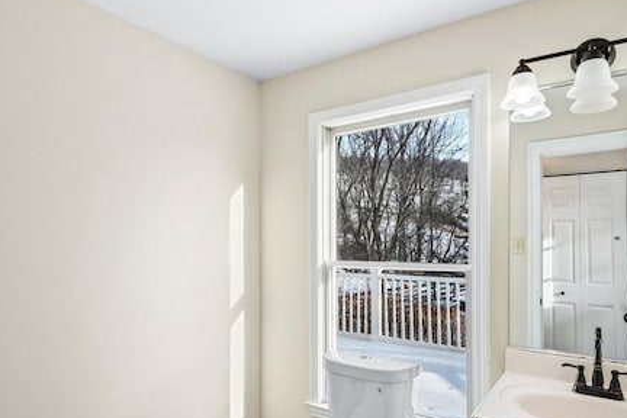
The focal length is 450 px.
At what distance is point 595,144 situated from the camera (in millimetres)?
1826

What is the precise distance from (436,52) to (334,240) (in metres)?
1.12

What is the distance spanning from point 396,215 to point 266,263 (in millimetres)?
864

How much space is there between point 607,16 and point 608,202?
725 millimetres

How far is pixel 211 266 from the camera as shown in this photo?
2.45 meters

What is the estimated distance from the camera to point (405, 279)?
2.81 metres

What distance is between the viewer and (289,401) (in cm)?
259

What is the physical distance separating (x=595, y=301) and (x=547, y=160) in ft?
1.98

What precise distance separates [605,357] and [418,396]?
3.83ft

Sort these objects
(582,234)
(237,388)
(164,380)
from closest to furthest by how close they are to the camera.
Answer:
(582,234) → (164,380) → (237,388)

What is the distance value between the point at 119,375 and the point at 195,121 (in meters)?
1.33

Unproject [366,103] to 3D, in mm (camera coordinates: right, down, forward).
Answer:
(279, -549, 2440)

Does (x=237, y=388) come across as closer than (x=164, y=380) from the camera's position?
No

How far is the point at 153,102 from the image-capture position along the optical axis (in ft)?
7.32

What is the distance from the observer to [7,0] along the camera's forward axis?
1742 millimetres

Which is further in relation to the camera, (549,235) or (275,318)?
(275,318)

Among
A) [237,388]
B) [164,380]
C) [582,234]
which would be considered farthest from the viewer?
[237,388]

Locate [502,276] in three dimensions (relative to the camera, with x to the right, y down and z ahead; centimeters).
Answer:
(83, 30, 197)

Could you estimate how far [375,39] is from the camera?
236cm

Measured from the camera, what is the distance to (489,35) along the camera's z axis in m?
2.09

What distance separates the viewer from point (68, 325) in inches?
71.4

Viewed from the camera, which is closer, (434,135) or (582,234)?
(582,234)

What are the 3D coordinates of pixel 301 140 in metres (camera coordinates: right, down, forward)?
(-0.07, -0.40, 2.69)
